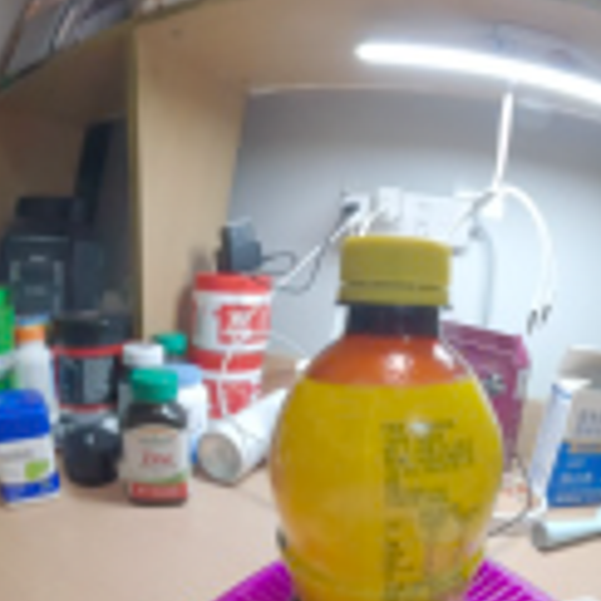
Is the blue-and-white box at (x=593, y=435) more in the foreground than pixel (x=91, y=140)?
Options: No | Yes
Yes
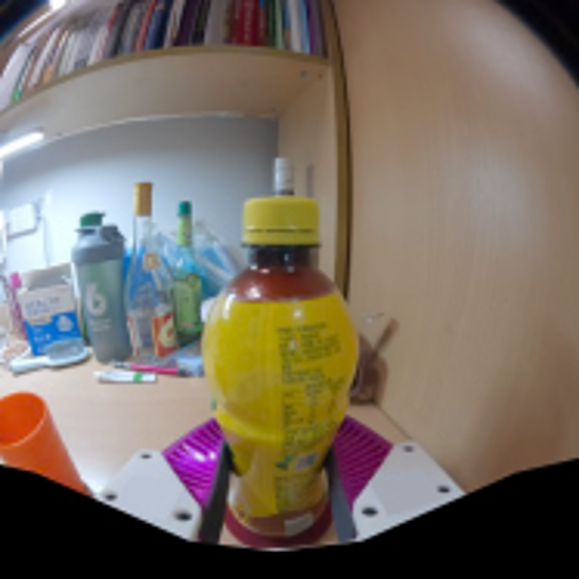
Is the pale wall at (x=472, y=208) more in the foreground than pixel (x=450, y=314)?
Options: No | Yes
Yes
